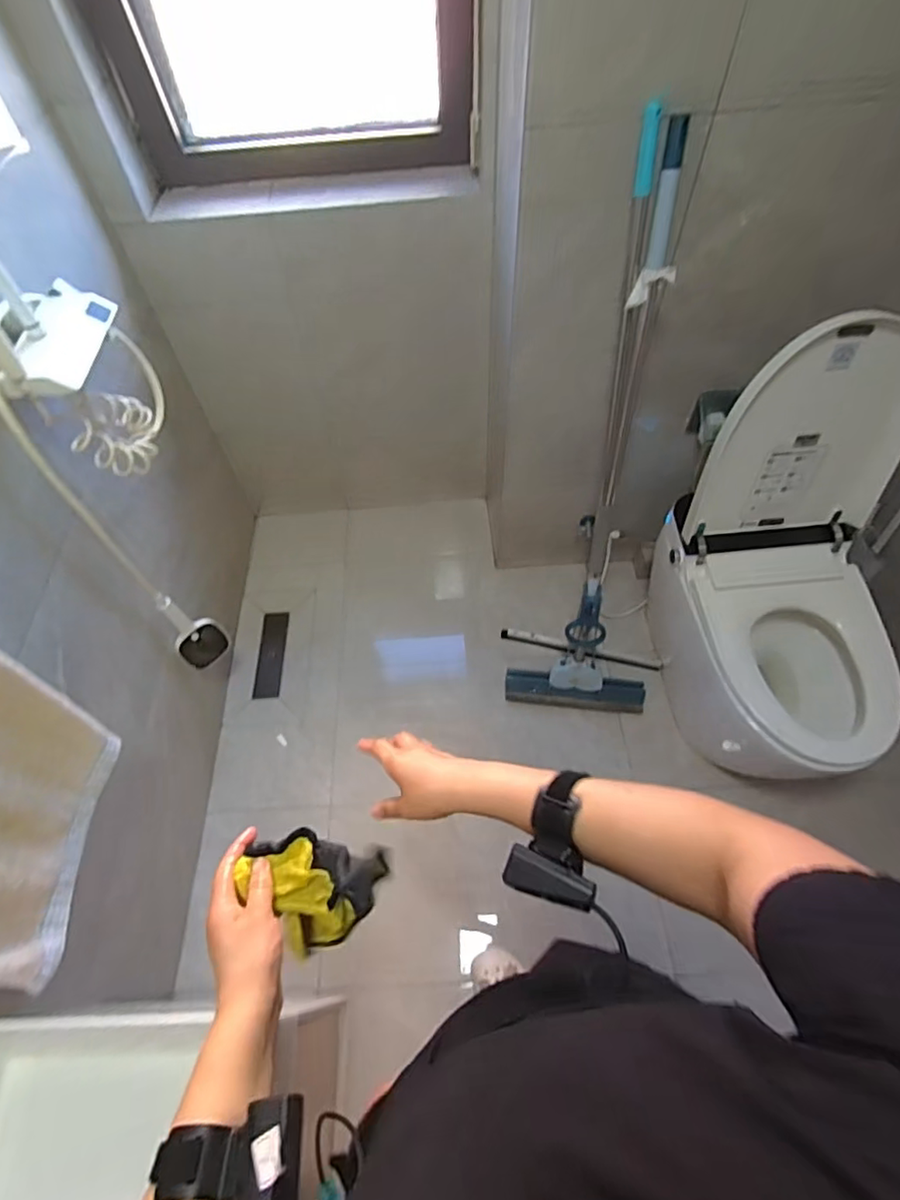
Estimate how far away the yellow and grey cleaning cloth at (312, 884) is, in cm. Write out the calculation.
Edges: (234, 873), (390, 873)
Physical span ≈ 16.0 cm
Apparent span = 390 - 234 = 156 px
Focal length ≈ 570 px
Depth = focal length · physical span / apparent span = 570 · 16.0 / 156 = 58.5 cm
